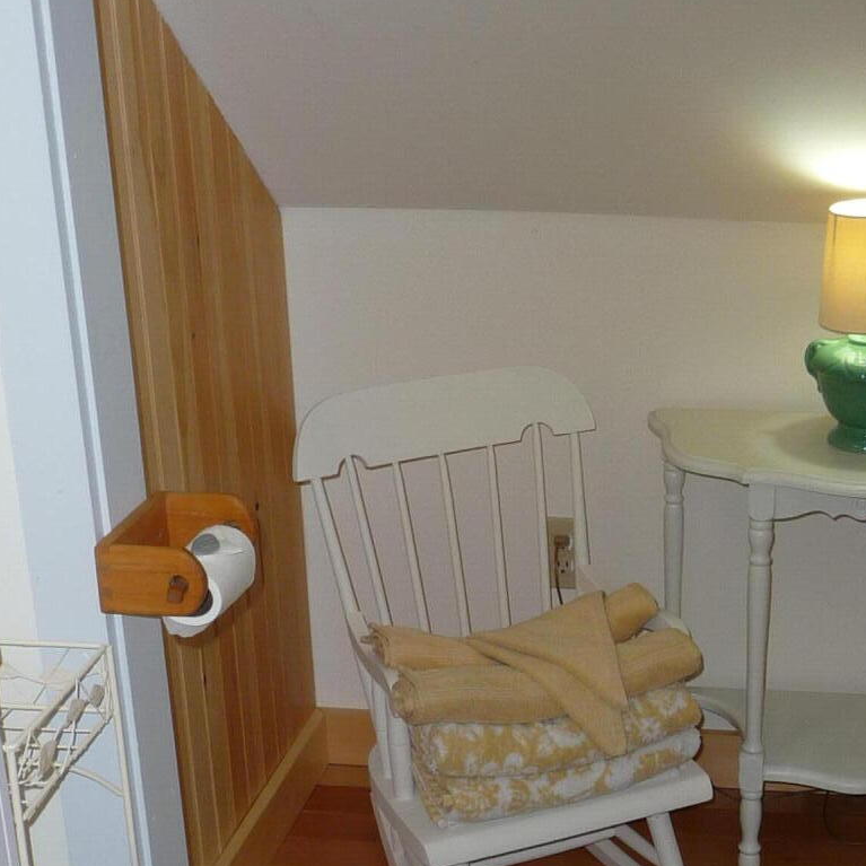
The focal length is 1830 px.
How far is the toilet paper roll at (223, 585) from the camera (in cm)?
174.2
